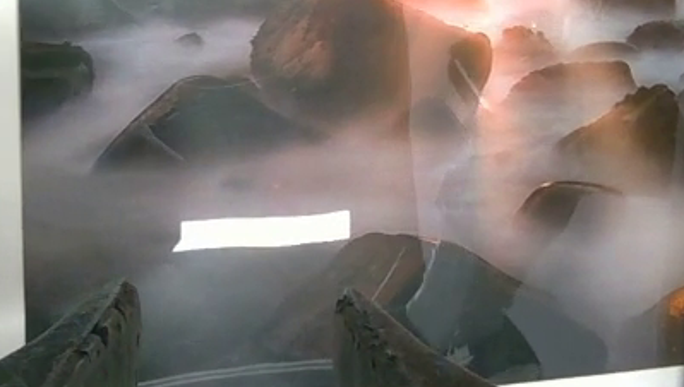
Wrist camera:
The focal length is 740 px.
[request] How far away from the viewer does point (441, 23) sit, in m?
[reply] 0.228 m
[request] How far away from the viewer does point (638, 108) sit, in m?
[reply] 0.264 m
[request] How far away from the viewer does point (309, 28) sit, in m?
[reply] 0.211 m
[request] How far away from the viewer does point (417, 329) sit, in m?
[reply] 0.247 m
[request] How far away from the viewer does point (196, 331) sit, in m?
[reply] 0.216 m
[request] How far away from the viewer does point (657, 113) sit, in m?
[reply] 0.268 m
